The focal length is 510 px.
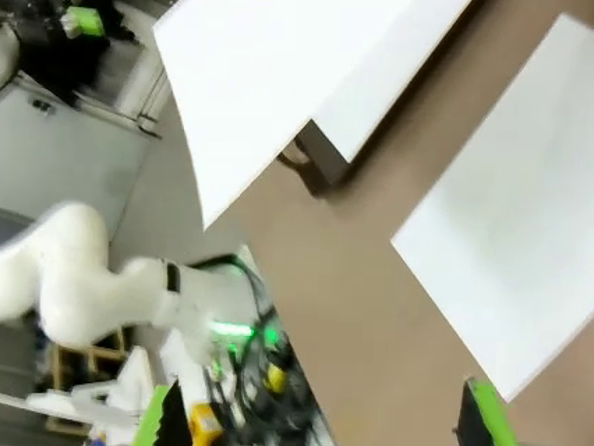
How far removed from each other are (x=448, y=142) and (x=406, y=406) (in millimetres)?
265

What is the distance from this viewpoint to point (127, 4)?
11.883ft

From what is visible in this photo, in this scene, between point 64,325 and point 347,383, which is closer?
point 347,383

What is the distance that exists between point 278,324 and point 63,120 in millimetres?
3892

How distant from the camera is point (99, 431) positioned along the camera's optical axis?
1267 millimetres

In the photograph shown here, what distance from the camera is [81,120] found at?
4.10 m

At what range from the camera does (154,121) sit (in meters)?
4.41

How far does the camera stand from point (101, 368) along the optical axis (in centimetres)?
310.1

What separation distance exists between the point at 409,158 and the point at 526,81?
0.15 metres

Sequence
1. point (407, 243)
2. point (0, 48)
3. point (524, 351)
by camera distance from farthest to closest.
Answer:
point (0, 48), point (407, 243), point (524, 351)

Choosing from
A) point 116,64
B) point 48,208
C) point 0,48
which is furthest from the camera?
point 48,208

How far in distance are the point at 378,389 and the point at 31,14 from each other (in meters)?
0.55

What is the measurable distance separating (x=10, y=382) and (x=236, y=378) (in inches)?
122.35

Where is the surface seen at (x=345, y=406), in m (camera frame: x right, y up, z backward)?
(0.050, -0.193, -0.505)

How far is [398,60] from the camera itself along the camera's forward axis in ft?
1.91

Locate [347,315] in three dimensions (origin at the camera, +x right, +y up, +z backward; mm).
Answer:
(55, -101, -542)

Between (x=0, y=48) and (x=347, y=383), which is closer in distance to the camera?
(x=347, y=383)

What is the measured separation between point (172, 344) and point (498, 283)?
38.03 inches

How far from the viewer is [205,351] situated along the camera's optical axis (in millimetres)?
889

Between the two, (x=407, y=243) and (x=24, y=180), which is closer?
(x=407, y=243)

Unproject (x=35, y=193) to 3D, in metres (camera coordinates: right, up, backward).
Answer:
(-2.420, 0.293, -4.227)

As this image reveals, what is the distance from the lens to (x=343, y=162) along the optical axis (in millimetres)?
613

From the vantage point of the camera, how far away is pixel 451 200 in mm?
471
